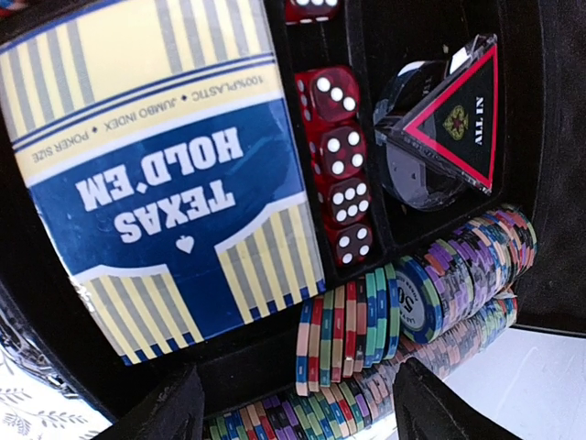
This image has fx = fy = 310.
Prompt: camera to the surface at (547, 188) distance pls
I need it in metres. Just the number.
Response: 0.115

Prompt: camera to the surface at (539, 351) distance pls
I need it in metres. Just the number.
Response: 0.227

Prompt: camera to the surface at (213, 416) distance pls
I need it in metres. Just the number.
Response: 0.105

Prompt: camera to the surface at (113, 54) distance pls
I need it in metres. Just the number.
Response: 0.053

Prompt: camera to the surface at (417, 192) distance pls
I need it in metres. Just the number.
Response: 0.111

Prompt: camera to the surface at (340, 98) distance pls
I need it in metres. Just the number.
Response: 0.080

